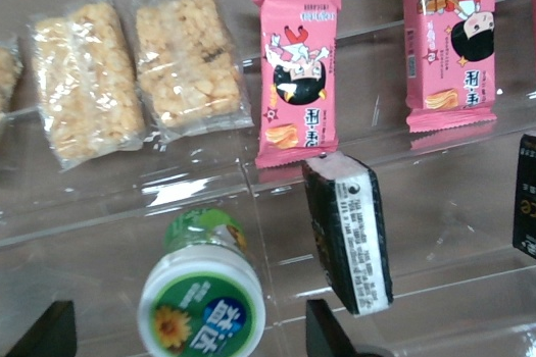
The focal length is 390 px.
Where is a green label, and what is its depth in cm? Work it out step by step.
Position in the image: (201, 315)
Edge pixels: (159, 294), (246, 344)
Span in pixels = √((246 − 159)² + (344 − 294)²) = 100 px
Physical span ≈ 4.4 cm
Distance from the camera = focal length × physical span ÷ span in pixels = 390 × 4.4 ÷ 100 = 17.2 cm
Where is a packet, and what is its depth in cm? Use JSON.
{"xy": [449, 0], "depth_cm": 24.5}
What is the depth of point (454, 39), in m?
0.249
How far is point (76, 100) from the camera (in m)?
0.276
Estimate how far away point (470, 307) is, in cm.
35.1
